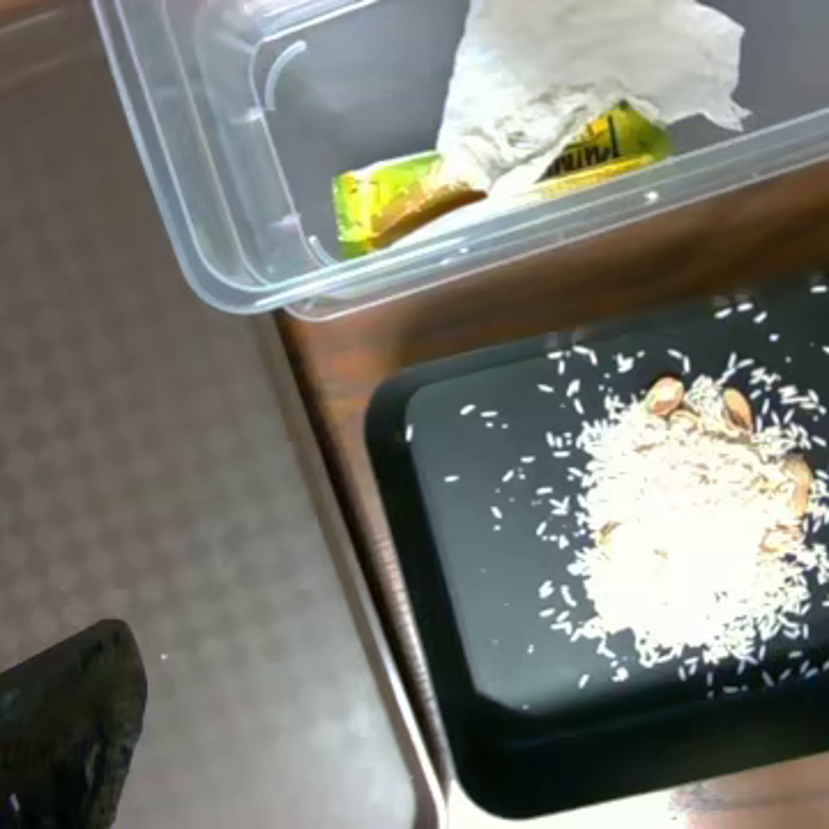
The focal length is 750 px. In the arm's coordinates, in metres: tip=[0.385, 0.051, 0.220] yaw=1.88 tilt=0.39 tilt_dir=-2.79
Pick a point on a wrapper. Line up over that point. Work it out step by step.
Wrapper: pixel (411, 196)
Spot straight below the gripper: (507, 470)
Gap right in the image ≈ -0.038 m
Gap up in the image ≈ 0.111 m
Image right, in the arm's axes = (cos(yaw), sin(yaw)) = (cos(1.88), sin(1.88)) = (-0.304, 0.953)
Image up, in the arm's axes = (-sin(yaw), cos(yaw)) = (-0.953, -0.304)
Move = gap right × image right + gap up × image up = -0.038 × (-0.304, 0.953) + 0.111 × (-0.953, -0.304) = (-0.094, -0.070) m
New position = tip + move = (0.385, 0.051) + (-0.094, -0.070) = (0.291, -0.019) m
Distance to move = √((-0.094)² + (-0.070)²) = 0.117 m
Lined up before moving (within 0.02 m)? 0.117 ≥ 0.02, so no
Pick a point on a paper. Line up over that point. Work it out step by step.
Paper: pixel (569, 84)
Spot straight below the gripper: (507, 470)
Gap right in the image ≈ 0.023 m
Gap up in the image ≈ 0.152 m
Image right, in the arm's axes = (cos(yaw), sin(yaw)) = (cos(1.88), sin(1.88)) = (-0.304, 0.953)
Image up, in the arm's axes = (-sin(yaw), cos(yaw)) = (-0.953, -0.304)
Move = gap right × image right + gap up × image up = 0.023 × (-0.304, 0.953) + 0.152 × (-0.953, -0.304) = (-0.152, -0.024) m
New position = tip + move = (0.385, 0.051) + (-0.152, -0.024) = (0.233, 0.027) m
Distance to move = √((-0.152)² + (-0.024)²) = 0.154 m
Lined up before moving (within 0.02 m)? 0.154 ≥ 0.02, so no
